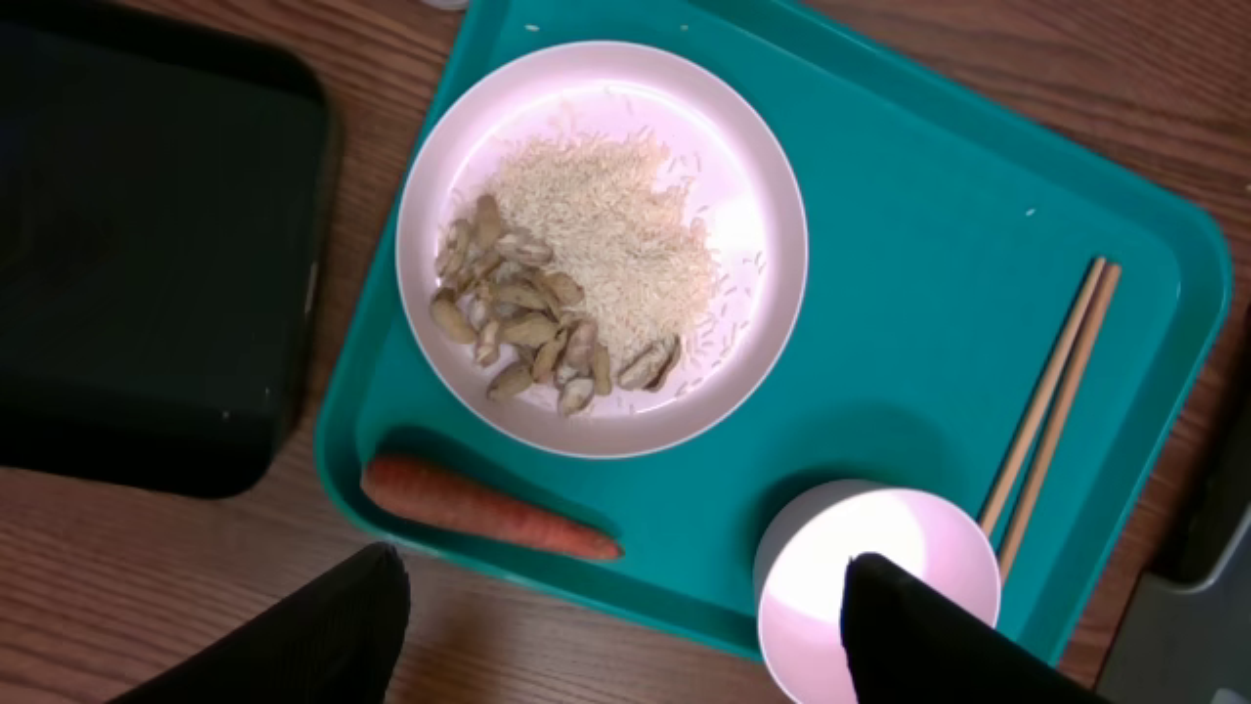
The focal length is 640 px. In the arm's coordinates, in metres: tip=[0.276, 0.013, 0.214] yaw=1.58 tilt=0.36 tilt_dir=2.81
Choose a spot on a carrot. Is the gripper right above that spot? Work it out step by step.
Carrot: pixel (415, 489)
Spot straight below the gripper: (571, 373)
Gap right in the image ≈ -0.071 m
Gap up in the image ≈ -0.050 m
Image right, in the arm's axes = (cos(yaw), sin(yaw)) = (cos(1.58), sin(1.58)) = (-0.009, 1.000)
Image up, in the arm's axes = (-sin(yaw), cos(yaw)) = (-1.000, -0.009)
Move = gap right · image right + gap up · image up = -0.071 · (-0.009, 1.000) + (-0.050) · (-1.000, -0.009) = (0.051, -0.071) m
New position = tip + move = (0.276, 0.013) + (0.051, -0.071) = (0.327, -0.058) m
Length of the move = √(0.051² + (-0.071)²) = 0.087 m
Lined up (within 0.02 m)? 0.087 ≥ 0.02, so no
